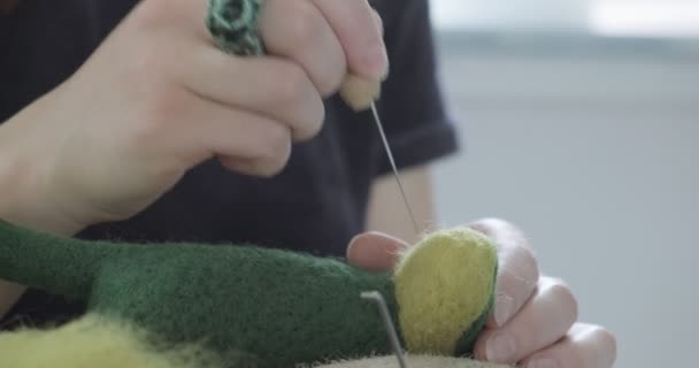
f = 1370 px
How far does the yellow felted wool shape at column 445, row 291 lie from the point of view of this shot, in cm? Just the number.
40.8

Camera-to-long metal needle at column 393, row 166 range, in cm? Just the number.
49.0

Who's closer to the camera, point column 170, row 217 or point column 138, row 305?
point column 138, row 305

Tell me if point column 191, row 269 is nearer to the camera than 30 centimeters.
No.

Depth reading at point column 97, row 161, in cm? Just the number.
47.2

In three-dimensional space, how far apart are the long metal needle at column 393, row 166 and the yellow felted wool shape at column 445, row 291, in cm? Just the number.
9.1

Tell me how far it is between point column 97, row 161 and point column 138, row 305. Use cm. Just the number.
9.1

